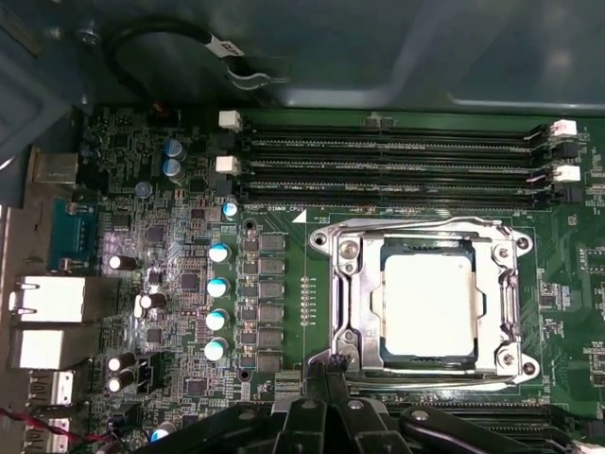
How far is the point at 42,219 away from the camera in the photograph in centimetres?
15.2

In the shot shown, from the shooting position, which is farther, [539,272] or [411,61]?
[539,272]

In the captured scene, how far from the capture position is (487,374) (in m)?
0.162

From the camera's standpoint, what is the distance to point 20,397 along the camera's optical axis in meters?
0.143

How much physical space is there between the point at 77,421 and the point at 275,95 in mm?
165

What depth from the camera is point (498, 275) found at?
0.168 meters

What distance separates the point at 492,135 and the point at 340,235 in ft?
0.289

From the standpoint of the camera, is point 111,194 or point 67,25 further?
point 111,194

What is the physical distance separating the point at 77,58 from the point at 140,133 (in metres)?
0.050

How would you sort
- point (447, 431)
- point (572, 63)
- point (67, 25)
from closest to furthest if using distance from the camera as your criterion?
1. point (447, 431)
2. point (67, 25)
3. point (572, 63)

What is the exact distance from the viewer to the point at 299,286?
171 millimetres

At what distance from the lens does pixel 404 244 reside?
168 mm

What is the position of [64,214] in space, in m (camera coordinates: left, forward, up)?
(0.104, 0.164, 0.008)

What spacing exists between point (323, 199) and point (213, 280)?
0.062 metres

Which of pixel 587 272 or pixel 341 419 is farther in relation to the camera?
pixel 587 272

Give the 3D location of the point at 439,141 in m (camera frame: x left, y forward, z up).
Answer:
(-0.066, 0.178, 0.043)

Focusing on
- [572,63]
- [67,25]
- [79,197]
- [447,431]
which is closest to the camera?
[447,431]

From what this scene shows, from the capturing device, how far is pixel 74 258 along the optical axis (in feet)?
0.538

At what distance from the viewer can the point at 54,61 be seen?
0.118 metres

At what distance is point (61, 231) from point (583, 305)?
238 millimetres

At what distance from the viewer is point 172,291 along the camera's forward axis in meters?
0.169

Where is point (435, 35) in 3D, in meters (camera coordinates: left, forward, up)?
(-0.047, 0.130, 0.069)

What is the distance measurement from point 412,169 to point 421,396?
103mm
